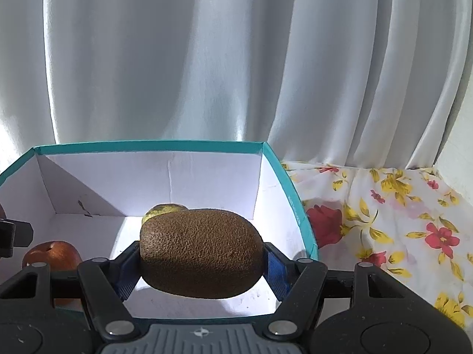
Placing a thin print of this photo face down on a lightbox and looking down through the paper, which side would the cloth @ column 324, row 46 appear on: right or left? Format: JSON
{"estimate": "left"}
If the arm reached for the image centre instead of the box @ column 87, row 194, which way would it be off from the box @ column 87, row 194, left or right? Format: JSON
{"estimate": "right"}
